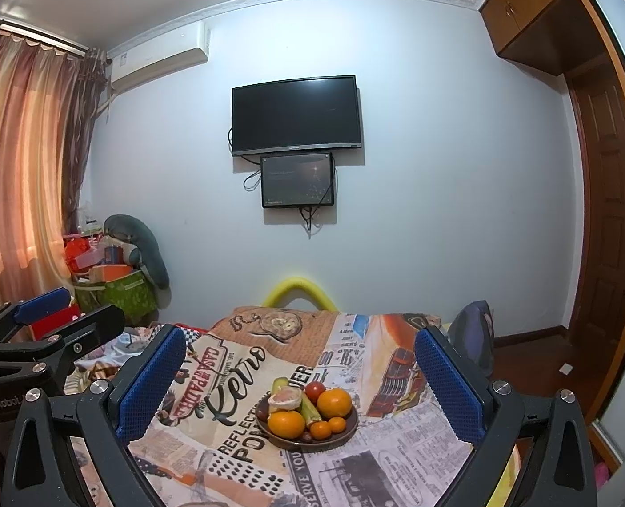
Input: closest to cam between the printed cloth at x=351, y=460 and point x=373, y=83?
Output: Looks like the printed cloth at x=351, y=460.
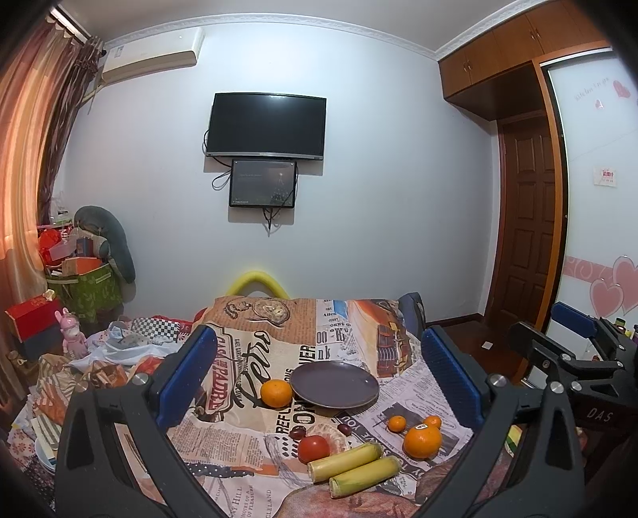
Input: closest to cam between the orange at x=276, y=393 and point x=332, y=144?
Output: Looks like the orange at x=276, y=393.
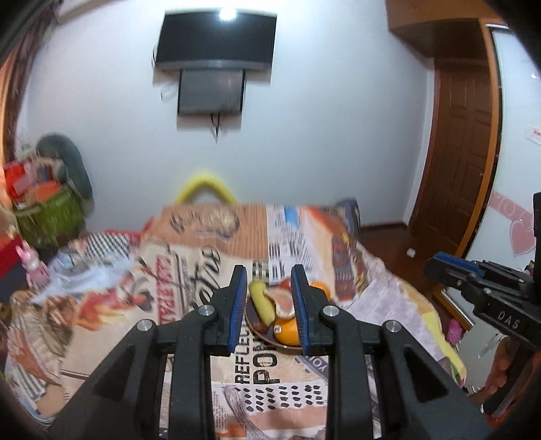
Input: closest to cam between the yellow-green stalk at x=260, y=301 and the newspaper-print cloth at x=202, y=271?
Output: Looks like the yellow-green stalk.
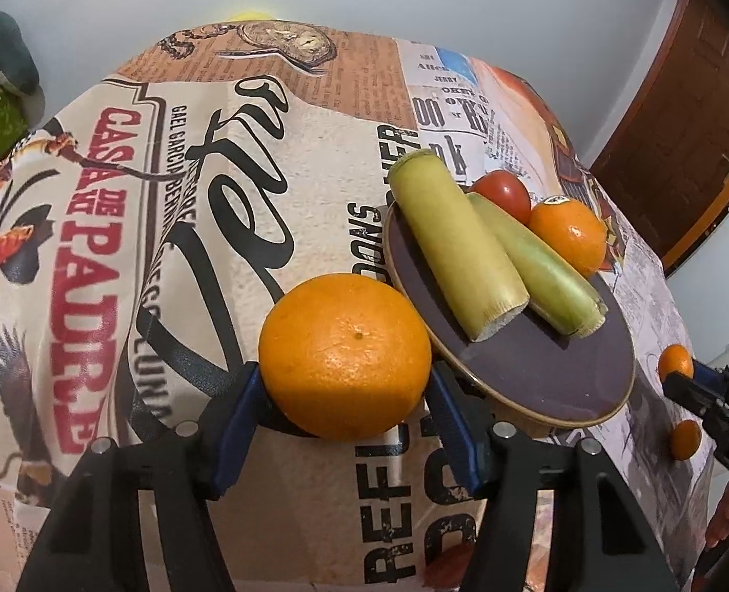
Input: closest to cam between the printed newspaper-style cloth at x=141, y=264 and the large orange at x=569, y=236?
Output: Looks like the printed newspaper-style cloth.
